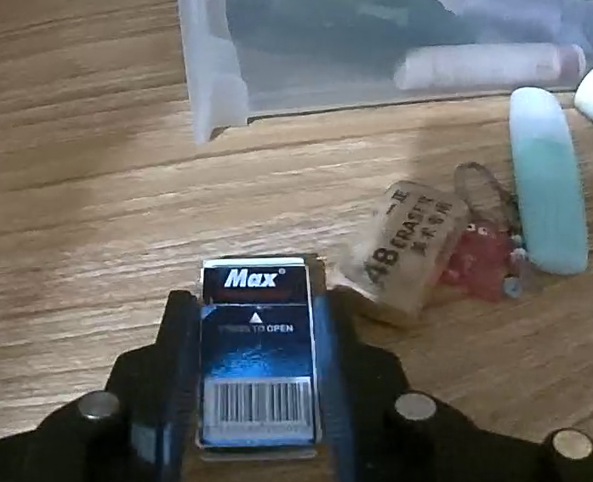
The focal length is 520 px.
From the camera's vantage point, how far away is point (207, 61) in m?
0.139

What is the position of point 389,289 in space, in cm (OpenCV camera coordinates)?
(2.3, 1.2, 12.6)

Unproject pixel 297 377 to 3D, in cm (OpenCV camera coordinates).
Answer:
(0.0, 3.2, 11.9)

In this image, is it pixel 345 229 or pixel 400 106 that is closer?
pixel 345 229

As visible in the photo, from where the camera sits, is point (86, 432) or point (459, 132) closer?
point (86, 432)

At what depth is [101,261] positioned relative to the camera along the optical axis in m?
0.140

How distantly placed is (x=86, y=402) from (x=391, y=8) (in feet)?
0.417

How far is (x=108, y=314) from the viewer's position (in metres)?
0.132

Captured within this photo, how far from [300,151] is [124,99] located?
66mm

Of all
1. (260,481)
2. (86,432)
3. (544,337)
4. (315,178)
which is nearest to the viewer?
(86,432)

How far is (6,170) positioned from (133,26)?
84mm

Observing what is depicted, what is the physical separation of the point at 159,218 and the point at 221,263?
0.094 feet

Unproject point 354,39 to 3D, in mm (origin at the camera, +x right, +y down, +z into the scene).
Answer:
(18, -59, 147)

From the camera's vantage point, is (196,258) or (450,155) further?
(450,155)

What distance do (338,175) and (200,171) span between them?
1.68 inches

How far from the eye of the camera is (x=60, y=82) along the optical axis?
17.6cm

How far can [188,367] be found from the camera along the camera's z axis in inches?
4.02

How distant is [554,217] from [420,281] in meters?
0.054

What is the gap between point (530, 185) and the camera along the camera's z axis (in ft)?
0.496

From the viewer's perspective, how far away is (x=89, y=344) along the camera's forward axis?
0.416 feet

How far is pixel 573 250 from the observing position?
0.140m

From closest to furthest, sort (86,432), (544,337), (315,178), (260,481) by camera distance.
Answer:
(86,432)
(260,481)
(544,337)
(315,178)

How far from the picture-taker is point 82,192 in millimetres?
151
